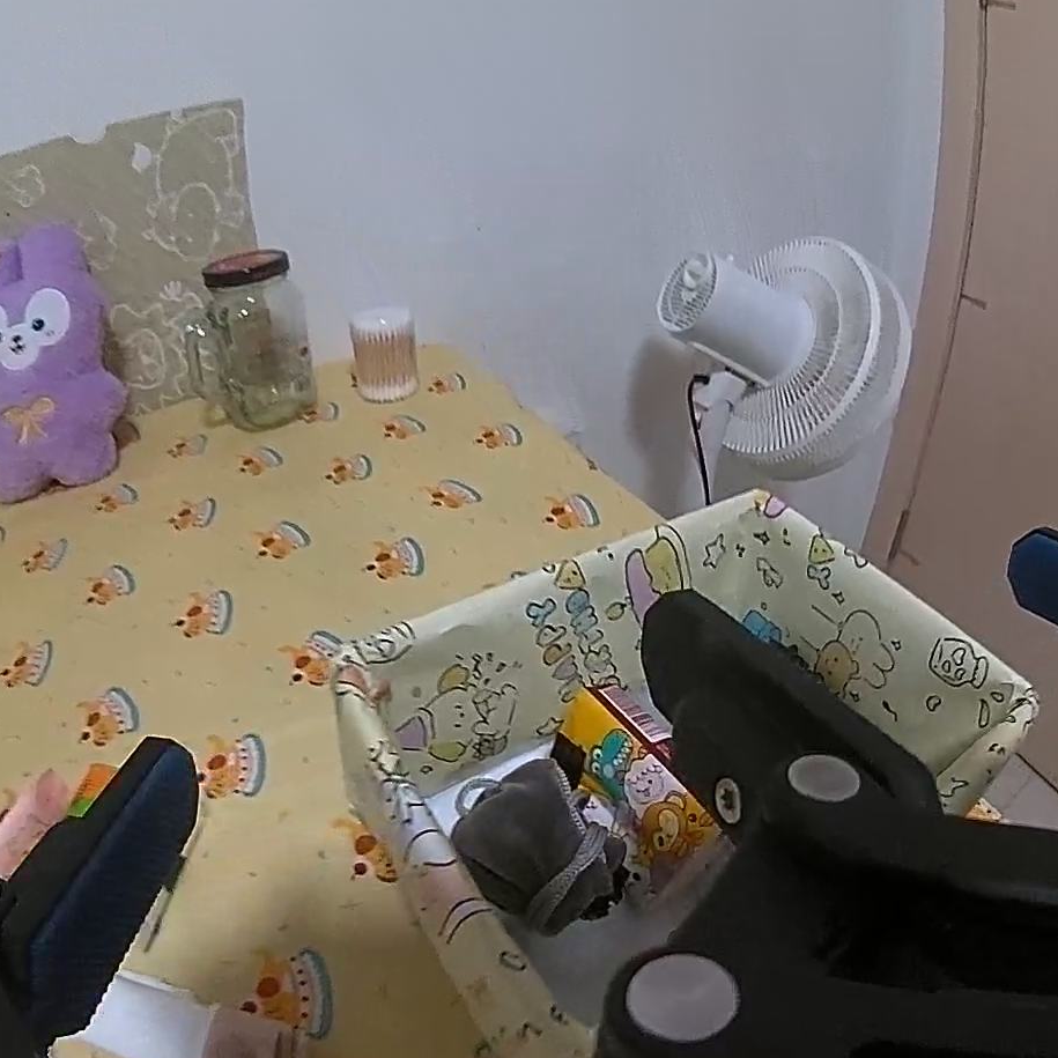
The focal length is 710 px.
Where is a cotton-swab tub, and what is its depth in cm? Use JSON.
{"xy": [385, 355], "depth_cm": 59.1}
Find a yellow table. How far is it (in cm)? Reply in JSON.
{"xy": [244, 569], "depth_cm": 42.3}
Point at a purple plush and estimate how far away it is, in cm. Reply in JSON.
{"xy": [42, 367], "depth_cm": 47.0}
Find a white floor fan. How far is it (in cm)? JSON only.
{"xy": [799, 361], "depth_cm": 69.6}
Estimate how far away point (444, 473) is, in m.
0.51
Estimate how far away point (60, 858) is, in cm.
7.7
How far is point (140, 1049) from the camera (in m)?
0.17
